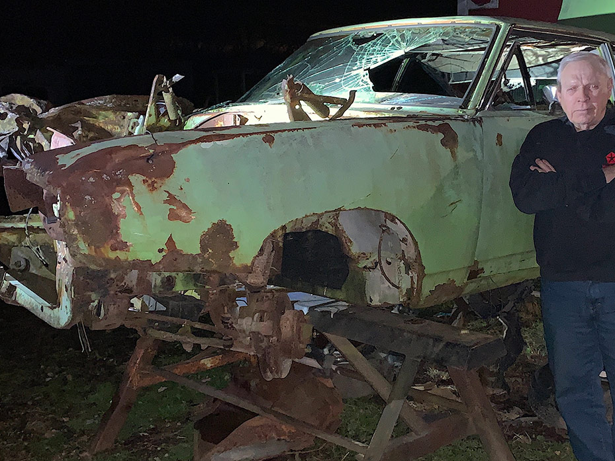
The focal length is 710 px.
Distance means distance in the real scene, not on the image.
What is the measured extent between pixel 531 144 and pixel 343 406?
6.21 ft

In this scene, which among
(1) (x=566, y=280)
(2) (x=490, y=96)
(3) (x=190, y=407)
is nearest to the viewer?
(1) (x=566, y=280)

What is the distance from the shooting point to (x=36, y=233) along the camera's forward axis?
3242mm

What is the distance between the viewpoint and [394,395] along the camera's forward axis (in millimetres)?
2694

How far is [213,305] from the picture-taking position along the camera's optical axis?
2696 mm

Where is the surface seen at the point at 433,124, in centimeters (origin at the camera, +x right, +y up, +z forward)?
(47, 39, 259)

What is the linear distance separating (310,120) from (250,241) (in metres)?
0.72

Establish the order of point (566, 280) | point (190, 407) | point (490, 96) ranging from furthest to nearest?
1. point (190, 407)
2. point (490, 96)
3. point (566, 280)

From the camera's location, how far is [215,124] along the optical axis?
3583 millimetres

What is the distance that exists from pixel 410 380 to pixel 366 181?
809 millimetres

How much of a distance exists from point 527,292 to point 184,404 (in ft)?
6.45

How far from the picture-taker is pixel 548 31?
3241 mm

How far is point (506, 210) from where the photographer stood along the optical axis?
9.05ft

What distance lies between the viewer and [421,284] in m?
2.60

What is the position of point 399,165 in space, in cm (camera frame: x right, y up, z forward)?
(32, 23, 245)

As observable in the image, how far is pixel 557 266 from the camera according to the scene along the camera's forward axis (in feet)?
8.08

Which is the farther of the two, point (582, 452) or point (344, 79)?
point (344, 79)

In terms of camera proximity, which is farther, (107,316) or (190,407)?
(190,407)

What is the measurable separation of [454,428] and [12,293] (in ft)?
5.90

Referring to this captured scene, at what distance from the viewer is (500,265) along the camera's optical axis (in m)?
2.83

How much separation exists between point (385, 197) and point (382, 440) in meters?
0.92

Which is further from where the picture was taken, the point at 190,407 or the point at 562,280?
the point at 190,407

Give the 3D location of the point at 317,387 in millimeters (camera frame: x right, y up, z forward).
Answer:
(50, -741, 3373)
